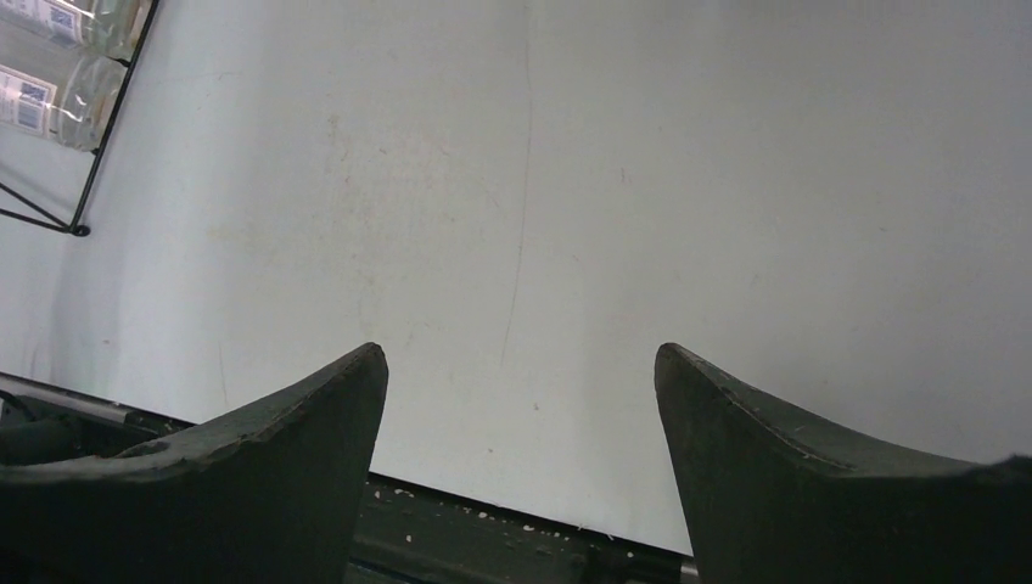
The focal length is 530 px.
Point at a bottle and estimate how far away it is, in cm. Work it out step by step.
Location: (59, 79)
Opposite edges: (32, 132), (62, 48)
Apparent size = √((62 − 32)² + (132 − 48)²) = 89 px
Real size ≈ 7.4 cm
Distance = focal length × real size / apparent size = 530 × 7.4 / 89 = 44.1 cm
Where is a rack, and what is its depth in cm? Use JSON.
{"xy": [44, 219], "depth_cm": 52.5}
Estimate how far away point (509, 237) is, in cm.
36.9
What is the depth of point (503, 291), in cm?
36.7
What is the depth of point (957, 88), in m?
0.291
